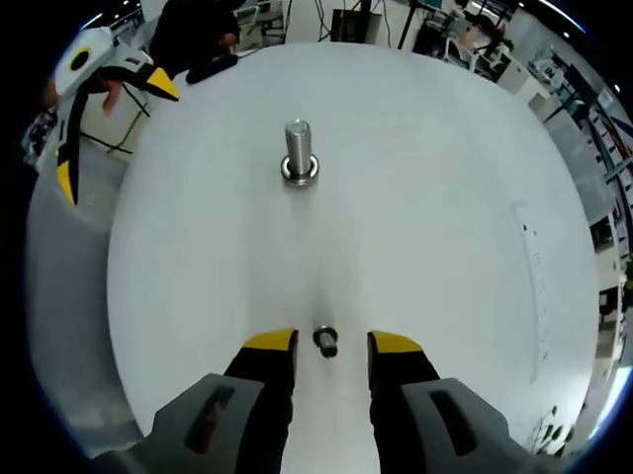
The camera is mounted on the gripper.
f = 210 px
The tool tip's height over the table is 4 centimeters.
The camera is 18 centimeters above the table.
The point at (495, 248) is 0 centimeters above the table.
